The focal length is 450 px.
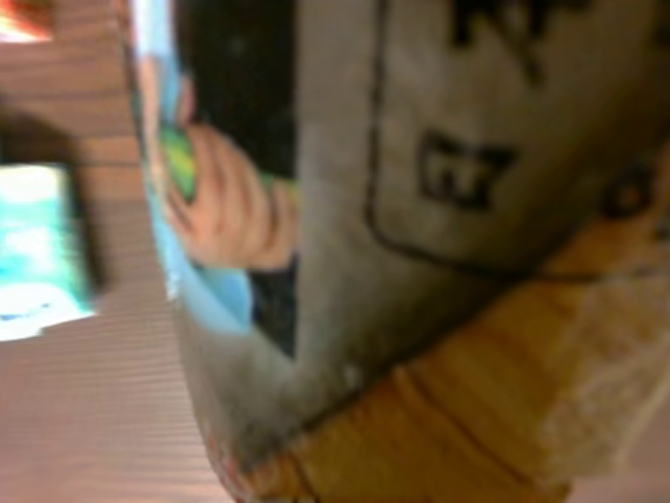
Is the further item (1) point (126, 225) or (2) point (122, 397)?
(2) point (122, 397)

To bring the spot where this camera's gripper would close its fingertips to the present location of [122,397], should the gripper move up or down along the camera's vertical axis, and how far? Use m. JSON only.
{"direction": "down", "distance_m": 0.048}

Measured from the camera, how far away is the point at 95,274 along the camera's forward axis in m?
0.24

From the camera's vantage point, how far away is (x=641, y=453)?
8.60 inches

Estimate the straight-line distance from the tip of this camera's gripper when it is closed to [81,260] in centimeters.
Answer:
20.2

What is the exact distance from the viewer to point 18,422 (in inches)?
11.03

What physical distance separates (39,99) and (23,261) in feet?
0.26

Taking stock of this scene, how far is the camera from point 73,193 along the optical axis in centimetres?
23.2

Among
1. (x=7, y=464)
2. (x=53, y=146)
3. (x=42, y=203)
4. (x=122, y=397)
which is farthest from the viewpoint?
(x=7, y=464)

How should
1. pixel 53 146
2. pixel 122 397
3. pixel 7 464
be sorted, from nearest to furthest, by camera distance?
pixel 53 146
pixel 122 397
pixel 7 464

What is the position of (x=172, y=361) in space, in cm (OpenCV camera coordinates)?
(-8.8, 5.9, 24.9)

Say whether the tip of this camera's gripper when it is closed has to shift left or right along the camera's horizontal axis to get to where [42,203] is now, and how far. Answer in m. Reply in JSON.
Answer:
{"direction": "left", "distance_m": 0.134}

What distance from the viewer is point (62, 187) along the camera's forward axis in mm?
212

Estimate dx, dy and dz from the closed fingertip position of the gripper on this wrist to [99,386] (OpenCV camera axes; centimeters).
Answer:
(-13.8, 4.2, 16.7)

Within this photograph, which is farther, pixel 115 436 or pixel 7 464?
pixel 7 464

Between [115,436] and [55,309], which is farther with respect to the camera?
[115,436]

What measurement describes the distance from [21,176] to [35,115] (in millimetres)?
40

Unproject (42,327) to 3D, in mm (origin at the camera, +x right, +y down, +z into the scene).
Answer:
(-161, 42, 258)

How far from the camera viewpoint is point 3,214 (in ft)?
0.67

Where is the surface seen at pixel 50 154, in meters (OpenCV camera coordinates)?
(-0.139, -0.048, 0.228)

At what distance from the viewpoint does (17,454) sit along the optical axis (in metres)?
0.29

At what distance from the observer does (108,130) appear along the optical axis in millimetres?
220

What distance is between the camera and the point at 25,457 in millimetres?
287

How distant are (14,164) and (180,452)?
0.582ft

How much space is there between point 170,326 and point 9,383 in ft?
0.38

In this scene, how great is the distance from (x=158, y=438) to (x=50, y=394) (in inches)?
2.67

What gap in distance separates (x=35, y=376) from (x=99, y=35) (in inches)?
7.54
